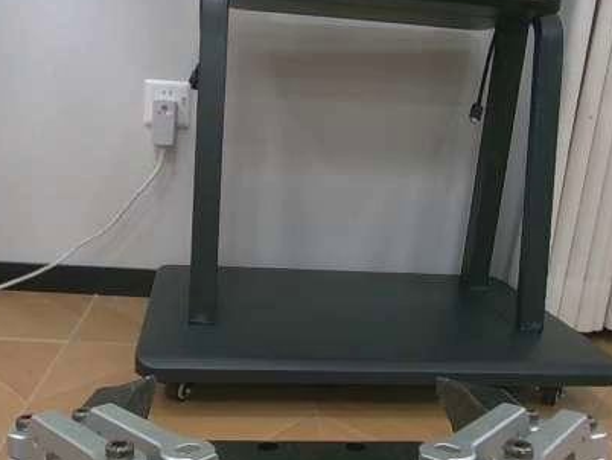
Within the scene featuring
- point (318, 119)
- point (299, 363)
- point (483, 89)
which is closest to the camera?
point (299, 363)

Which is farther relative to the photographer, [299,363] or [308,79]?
[308,79]

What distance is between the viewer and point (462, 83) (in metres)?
1.207

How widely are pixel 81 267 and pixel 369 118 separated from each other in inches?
25.83

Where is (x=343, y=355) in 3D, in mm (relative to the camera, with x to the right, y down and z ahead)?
(52, 177, 834)

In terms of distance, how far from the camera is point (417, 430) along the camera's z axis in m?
0.822

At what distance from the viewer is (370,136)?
1.209 m

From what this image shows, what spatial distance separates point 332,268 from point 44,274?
59.5 cm

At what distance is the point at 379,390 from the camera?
91.9 centimetres

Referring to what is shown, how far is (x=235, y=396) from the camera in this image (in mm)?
861

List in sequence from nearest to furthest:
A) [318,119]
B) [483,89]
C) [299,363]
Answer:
[299,363] → [483,89] → [318,119]

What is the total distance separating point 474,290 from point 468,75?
42.3 centimetres

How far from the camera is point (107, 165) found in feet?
3.803

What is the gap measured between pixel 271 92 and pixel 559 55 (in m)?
0.505

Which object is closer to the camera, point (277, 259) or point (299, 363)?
point (299, 363)

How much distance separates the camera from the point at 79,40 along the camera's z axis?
1101 millimetres

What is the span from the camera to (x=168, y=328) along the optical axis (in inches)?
33.88

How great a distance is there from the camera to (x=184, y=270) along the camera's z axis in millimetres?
1126

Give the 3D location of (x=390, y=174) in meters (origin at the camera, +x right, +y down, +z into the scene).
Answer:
(0.170, -0.112, 1.231)

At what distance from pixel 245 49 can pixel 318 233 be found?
15.43 inches

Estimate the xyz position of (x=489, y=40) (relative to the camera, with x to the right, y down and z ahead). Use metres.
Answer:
(0.356, -0.369, 1.195)

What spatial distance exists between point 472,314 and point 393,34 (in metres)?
0.551

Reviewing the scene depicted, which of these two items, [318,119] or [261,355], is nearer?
[261,355]
